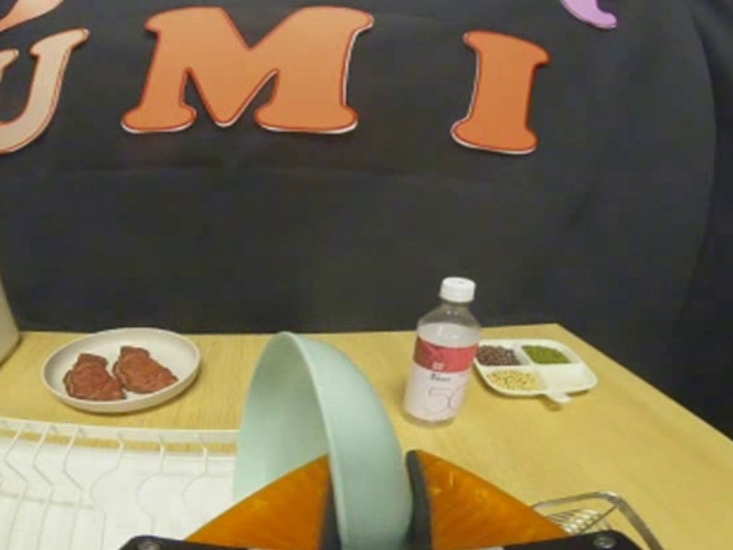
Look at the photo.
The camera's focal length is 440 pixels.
Q: Let me know the depth of the surface at (66,355).
A: 0.448 m.
Q: Can you tell how far the dish rack near (31,489) is from the camera?
A: 0.237 m.
Q: need distance the round white dish near (122,369) to the surface at (167,338)
A: 0.099 m.
